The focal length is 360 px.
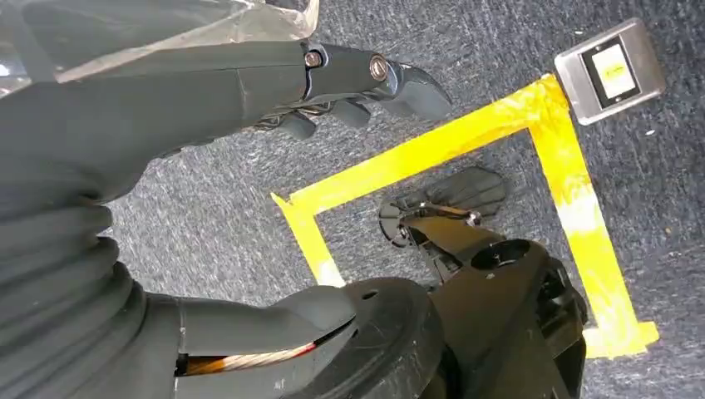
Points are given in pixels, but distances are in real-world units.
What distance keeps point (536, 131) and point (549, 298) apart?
1.398ft

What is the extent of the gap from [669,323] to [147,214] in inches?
43.67

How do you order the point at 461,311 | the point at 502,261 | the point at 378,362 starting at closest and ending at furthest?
the point at 378,362 → the point at 461,311 → the point at 502,261

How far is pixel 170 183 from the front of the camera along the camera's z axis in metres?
0.825

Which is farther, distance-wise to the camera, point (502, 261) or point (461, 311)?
point (502, 261)

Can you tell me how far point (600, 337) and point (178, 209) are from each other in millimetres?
929

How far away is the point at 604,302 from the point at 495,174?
0.312 meters

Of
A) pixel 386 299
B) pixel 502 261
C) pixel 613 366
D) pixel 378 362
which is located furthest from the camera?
pixel 613 366

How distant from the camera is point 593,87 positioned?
1.812ft

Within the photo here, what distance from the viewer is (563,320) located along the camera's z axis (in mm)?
236

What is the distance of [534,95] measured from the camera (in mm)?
581

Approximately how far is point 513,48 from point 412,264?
16.89 inches

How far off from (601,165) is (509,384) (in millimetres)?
541

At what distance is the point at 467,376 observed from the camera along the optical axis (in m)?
0.167

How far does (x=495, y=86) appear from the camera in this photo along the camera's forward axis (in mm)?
594

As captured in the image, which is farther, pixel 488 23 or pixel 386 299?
pixel 488 23

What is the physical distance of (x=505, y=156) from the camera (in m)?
0.617

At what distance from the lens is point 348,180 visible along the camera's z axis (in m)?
0.708

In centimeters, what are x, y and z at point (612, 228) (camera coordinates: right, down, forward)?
(43.2, 4.6, 60.1)

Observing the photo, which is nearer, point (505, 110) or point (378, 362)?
point (378, 362)

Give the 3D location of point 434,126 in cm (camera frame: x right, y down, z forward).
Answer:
(13.5, -13.4, 63.7)

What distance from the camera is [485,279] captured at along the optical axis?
0.254 metres

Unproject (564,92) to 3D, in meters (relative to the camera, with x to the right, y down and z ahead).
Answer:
(0.330, -0.175, 0.567)
